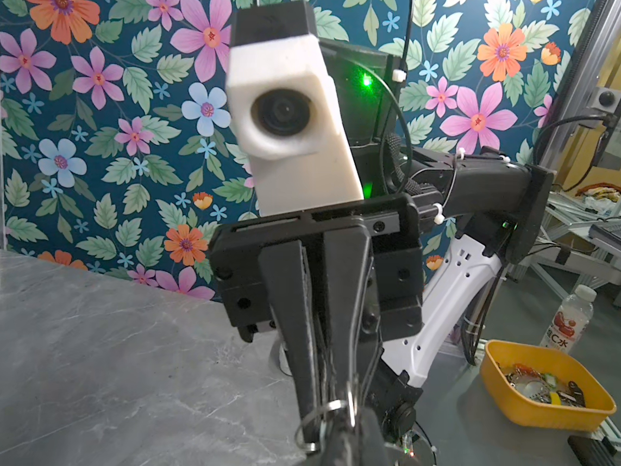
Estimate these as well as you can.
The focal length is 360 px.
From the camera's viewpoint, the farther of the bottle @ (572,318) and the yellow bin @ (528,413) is the bottle.
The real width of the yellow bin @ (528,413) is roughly 25.7 cm.
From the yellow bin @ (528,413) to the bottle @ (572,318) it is 29.3 cm.
